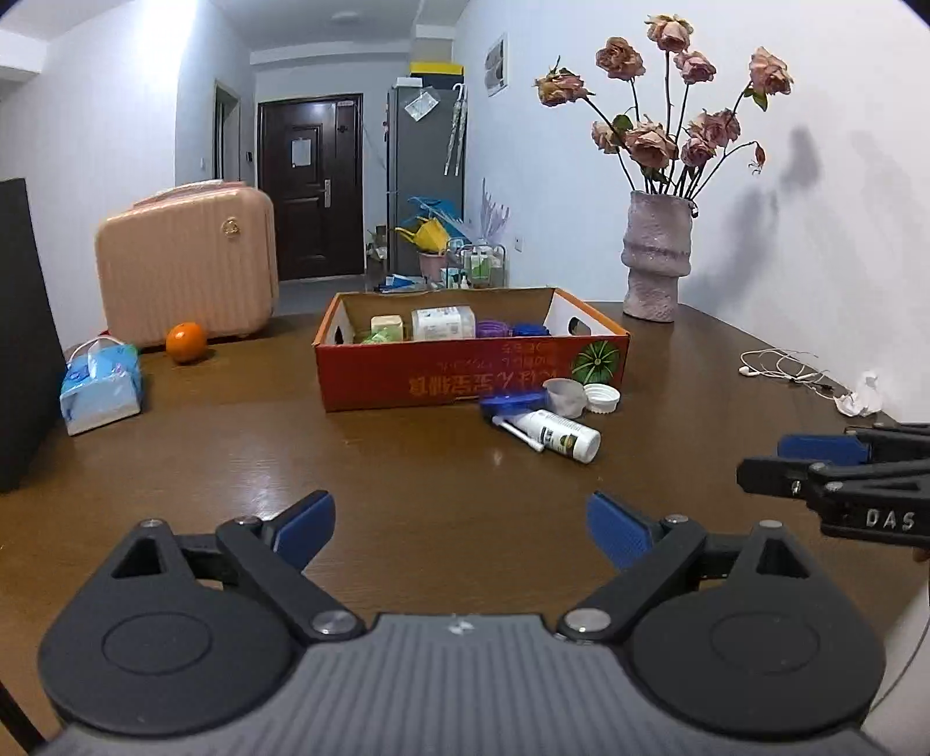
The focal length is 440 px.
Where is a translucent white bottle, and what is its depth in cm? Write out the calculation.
Location: (573, 439)
Opposite edges: (513, 416), (598, 450)
Apparent size = sqrt((598 - 513)^2 + (450 - 416)^2) = 92 px
Physical size: about 8.0 cm
Distance from the camera = focal length * physical size / apparent size = 440 * 8.0 / 92 = 38.3 cm
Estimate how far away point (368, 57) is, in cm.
363.9
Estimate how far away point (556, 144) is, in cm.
152.5
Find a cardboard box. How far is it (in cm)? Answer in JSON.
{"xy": [586, 348], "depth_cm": 44.0}
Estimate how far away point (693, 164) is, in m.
0.58
